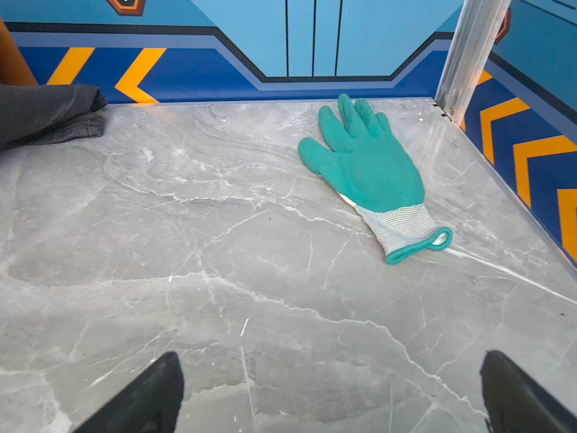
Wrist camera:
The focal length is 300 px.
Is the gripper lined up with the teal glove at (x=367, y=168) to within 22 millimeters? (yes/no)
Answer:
No.
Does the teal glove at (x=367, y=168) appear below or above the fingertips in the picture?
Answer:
Above.
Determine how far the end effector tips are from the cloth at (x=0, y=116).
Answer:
Around 366 millimeters.
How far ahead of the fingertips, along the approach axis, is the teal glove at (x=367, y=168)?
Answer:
Around 221 millimeters.
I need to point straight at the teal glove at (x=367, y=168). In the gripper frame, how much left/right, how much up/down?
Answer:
Right by 38 millimeters; down by 30 millimeters.
